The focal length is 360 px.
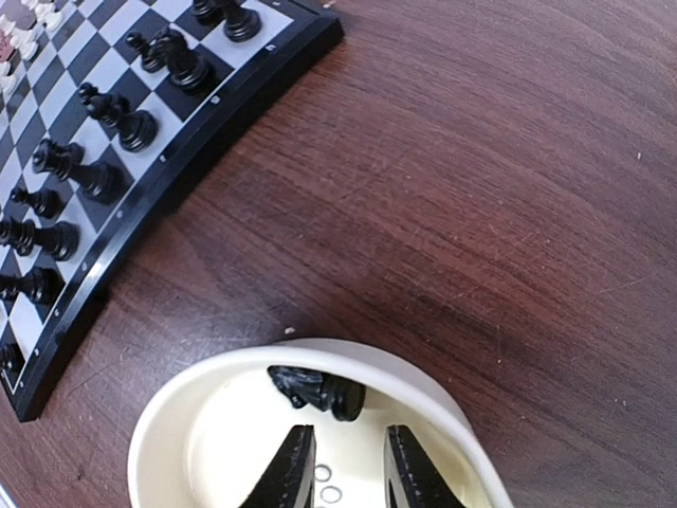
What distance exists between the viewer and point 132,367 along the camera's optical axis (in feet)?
0.463

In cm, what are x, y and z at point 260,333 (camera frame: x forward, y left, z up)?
(13.2, 3.2, -3.1)

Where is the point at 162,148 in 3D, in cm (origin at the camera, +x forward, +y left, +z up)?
(13.3, 7.6, 4.3)

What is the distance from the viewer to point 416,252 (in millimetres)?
126

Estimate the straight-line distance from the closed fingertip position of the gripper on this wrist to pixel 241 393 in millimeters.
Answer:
46

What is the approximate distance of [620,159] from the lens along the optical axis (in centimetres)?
11.4

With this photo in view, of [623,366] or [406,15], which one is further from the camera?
[406,15]

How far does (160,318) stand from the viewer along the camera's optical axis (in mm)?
141

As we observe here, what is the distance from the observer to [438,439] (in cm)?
10.5

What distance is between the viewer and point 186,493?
11.5cm

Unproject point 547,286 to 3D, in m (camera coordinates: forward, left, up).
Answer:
(0.115, -0.074, -0.013)

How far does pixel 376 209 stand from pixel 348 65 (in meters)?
0.066

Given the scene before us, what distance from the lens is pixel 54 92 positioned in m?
0.160

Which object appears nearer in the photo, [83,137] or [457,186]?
[457,186]

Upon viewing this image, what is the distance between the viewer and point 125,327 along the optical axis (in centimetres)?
14.4

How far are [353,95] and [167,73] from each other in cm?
8.8

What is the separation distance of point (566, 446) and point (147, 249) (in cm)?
19.5

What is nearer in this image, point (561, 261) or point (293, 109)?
point (561, 261)

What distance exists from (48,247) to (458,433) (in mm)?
175

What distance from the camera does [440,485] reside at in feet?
0.202

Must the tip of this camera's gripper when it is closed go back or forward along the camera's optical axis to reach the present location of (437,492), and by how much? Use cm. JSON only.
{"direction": "back", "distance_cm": 3.3}

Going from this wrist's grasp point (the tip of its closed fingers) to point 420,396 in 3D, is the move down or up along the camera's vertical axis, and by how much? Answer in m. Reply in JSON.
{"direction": "up", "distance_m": 0.018}

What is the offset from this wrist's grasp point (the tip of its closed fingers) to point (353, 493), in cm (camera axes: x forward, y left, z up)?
(1.5, -0.2, -3.1)

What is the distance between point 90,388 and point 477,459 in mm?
180

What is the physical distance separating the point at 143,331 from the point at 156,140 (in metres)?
0.085
